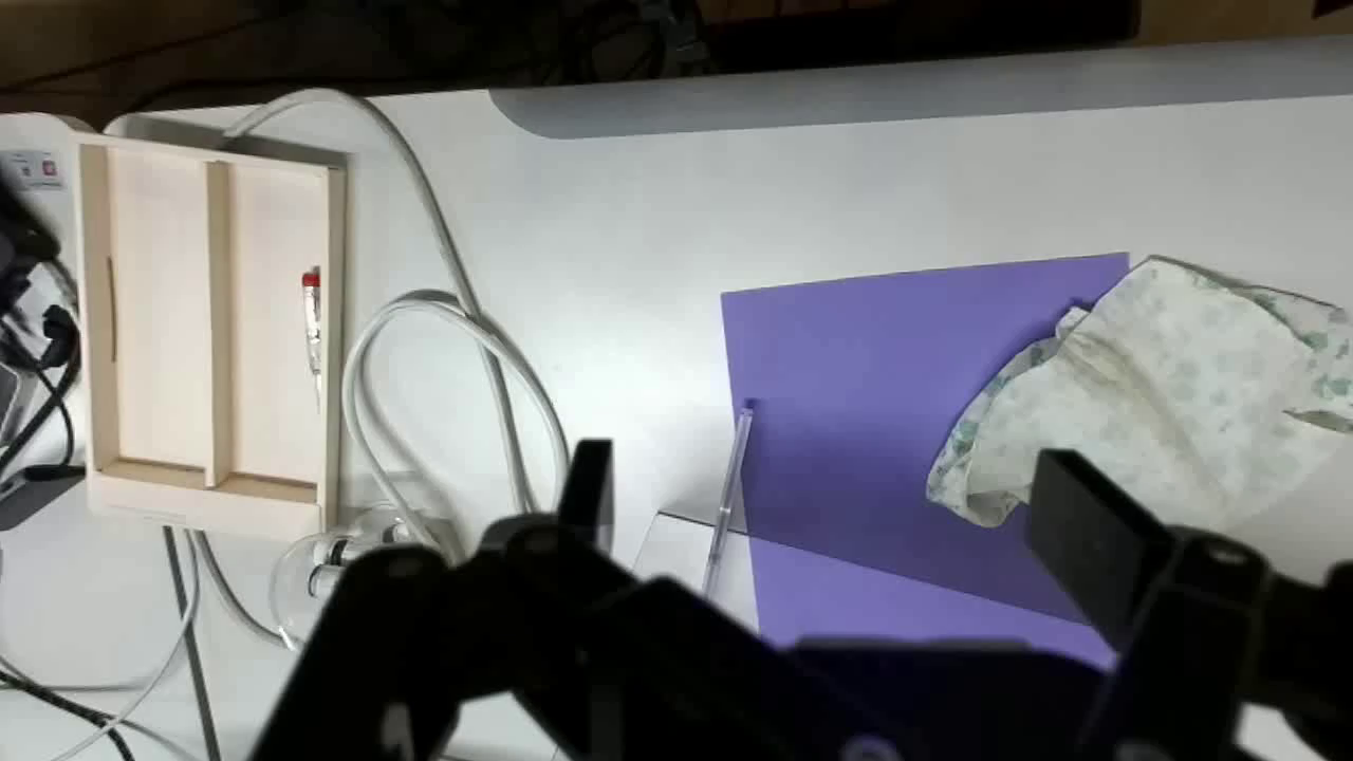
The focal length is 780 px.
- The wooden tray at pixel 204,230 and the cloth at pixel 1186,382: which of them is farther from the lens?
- The wooden tray
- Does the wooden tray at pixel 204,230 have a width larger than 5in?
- Yep
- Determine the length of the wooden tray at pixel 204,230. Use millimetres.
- 289mm
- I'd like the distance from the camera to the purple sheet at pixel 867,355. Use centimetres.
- 52.7cm
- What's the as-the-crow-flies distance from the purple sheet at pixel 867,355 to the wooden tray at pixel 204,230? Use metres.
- 0.487m
